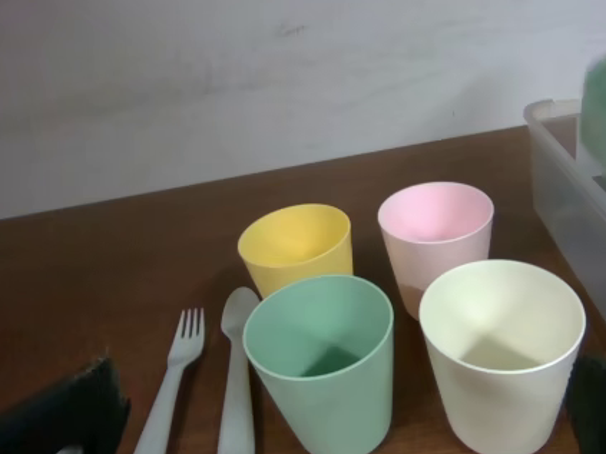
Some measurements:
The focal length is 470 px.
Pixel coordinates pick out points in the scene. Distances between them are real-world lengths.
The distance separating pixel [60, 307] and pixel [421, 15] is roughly 49.2 centimetres.
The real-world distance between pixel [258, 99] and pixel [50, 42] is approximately 24.6 centimetres.
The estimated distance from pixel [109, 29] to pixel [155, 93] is 8.4 centimetres.
